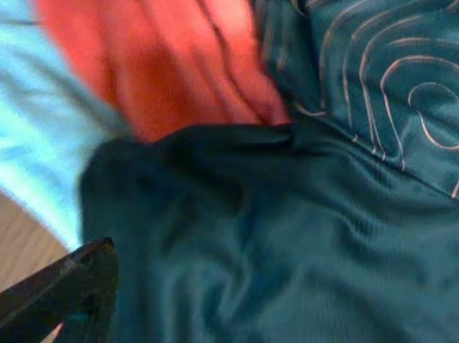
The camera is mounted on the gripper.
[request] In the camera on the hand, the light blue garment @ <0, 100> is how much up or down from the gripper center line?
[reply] 0.1 inches up in the tool frame.
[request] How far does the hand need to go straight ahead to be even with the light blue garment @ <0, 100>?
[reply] Around 4.3 inches to go.
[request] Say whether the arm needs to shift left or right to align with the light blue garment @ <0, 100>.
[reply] It's left for the light blue garment @ <0, 100>.
